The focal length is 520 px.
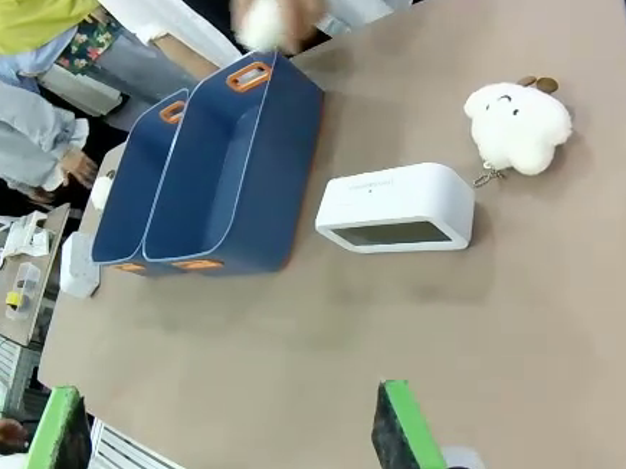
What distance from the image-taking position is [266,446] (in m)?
0.513

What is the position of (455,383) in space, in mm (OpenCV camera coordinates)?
(116, 118, 397)

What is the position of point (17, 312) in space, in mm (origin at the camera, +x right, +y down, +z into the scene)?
(-1362, 359, 2127)

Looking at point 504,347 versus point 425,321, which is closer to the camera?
point 504,347

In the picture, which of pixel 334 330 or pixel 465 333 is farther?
pixel 334 330

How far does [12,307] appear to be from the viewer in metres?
2.078

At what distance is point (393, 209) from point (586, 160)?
0.167 metres

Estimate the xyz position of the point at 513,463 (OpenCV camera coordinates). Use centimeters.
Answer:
(14.9, 16.5, 33.7)

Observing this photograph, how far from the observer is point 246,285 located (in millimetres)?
639

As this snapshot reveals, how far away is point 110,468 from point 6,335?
1587 millimetres

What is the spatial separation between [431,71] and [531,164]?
202 mm

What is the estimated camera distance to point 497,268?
410 mm

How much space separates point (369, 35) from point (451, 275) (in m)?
0.360

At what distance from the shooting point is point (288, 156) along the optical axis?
59.3 cm

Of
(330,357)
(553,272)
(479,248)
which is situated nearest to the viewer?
(553,272)

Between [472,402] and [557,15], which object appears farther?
[557,15]

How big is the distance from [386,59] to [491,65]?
0.511ft

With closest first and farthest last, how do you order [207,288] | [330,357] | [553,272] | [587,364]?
[587,364], [553,272], [330,357], [207,288]

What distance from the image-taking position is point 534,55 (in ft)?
1.477

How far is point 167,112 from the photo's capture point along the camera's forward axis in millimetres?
845

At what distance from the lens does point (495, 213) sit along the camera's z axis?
42.9 cm

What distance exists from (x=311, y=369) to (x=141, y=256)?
0.297 meters

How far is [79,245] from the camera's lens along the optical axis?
1032 millimetres
